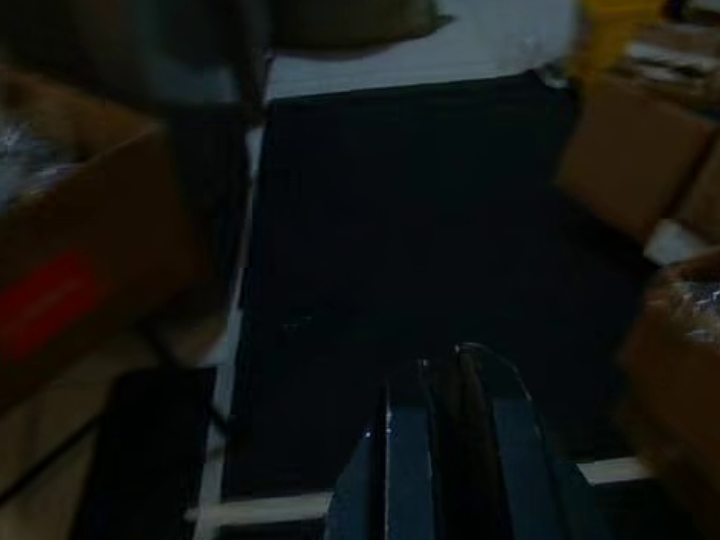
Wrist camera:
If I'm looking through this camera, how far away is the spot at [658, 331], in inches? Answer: 28 in
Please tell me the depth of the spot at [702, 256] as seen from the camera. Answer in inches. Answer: 28 in
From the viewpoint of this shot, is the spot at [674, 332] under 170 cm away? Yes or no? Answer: yes
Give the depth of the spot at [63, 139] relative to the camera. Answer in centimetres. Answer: 67 cm
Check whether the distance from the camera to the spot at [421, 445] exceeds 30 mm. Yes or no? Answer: yes
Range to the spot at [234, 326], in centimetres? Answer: 117 cm
